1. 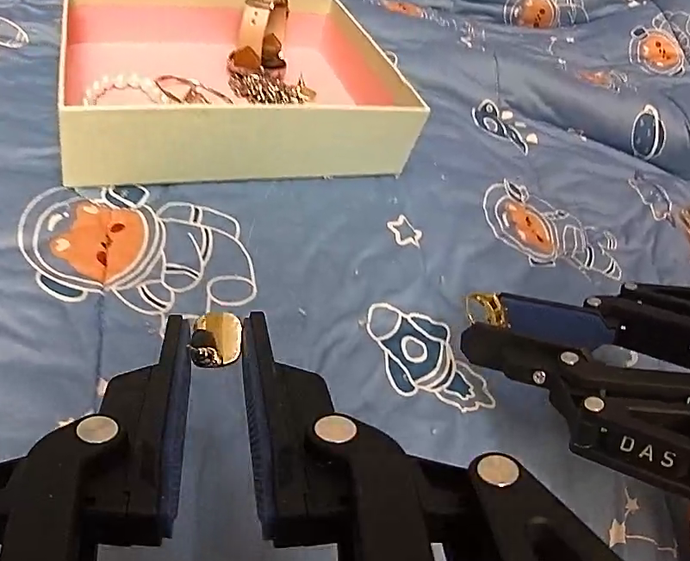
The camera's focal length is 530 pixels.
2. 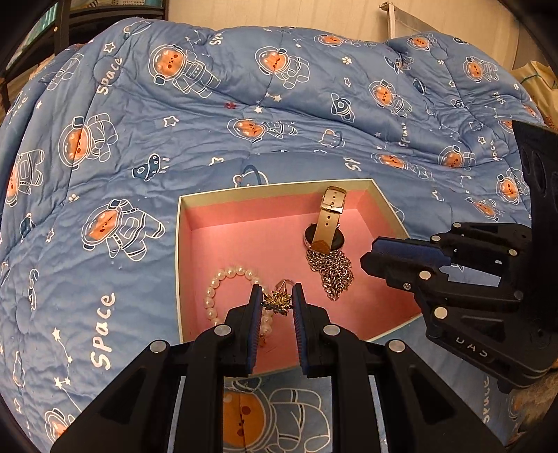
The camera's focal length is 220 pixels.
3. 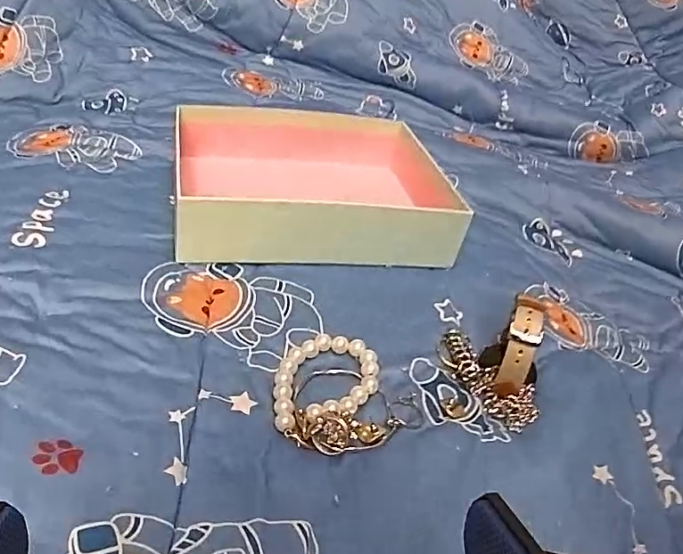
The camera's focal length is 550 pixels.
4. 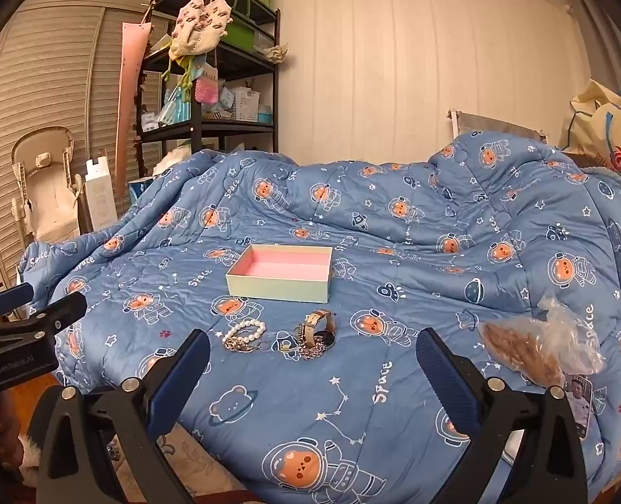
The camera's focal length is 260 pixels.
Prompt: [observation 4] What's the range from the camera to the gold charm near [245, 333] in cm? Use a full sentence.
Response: Judging by eye, the gold charm near [245, 333] is 39.2cm from the camera.

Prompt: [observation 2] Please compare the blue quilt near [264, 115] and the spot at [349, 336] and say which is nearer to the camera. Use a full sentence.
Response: Of the blue quilt near [264, 115] and the spot at [349, 336], the one in front from the camera's view is the spot at [349, 336].

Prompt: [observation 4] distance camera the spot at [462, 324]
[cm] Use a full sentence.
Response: The spot at [462, 324] sits 38.9cm from the camera.

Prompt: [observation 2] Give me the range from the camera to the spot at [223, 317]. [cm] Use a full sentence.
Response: The spot at [223, 317] is at a depth of 16.2cm.

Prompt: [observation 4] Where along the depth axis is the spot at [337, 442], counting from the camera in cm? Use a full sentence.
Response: In camera coordinates, the spot at [337, 442] has a depth of 22.0cm.

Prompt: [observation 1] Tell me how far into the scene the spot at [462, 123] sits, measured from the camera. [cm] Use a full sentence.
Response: From where the picture was taken, the spot at [462, 123] is about 38.1cm away.

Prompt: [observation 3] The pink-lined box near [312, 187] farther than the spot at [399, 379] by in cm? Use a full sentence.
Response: Along the optical axis, the pink-lined box near [312, 187] is offset behind the spot at [399, 379] by 15.5cm.

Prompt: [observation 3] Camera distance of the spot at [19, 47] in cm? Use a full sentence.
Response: Looking through the camera, the spot at [19, 47] is about 46.1cm away.

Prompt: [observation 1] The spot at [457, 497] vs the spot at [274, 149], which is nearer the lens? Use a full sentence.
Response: The nearer to the camera, of the spot at [457, 497] and the spot at [274, 149], is the spot at [457, 497].

